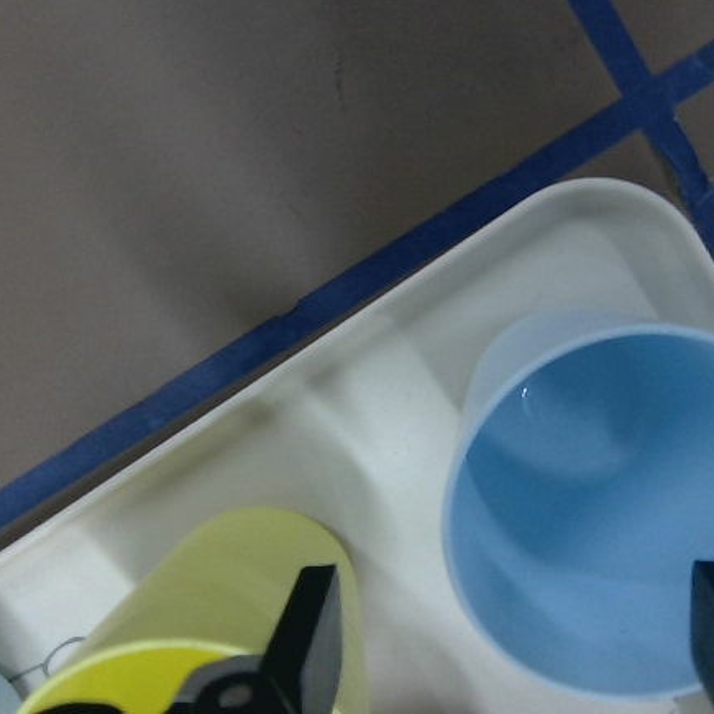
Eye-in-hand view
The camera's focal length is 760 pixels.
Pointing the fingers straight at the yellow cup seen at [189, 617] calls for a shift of 0.066 meters left and 0.002 meters down.
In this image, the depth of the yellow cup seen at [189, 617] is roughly 0.154 meters.
